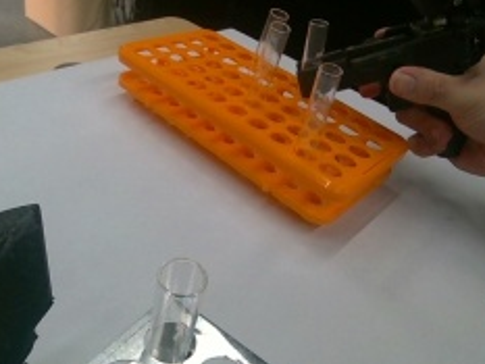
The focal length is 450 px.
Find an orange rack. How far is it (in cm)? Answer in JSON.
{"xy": [190, 80], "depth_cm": 37.8}
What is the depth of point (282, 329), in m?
0.267
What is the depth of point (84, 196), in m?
0.318
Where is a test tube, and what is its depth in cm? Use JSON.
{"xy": [182, 273], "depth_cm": 14.0}
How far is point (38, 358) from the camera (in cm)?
22.3
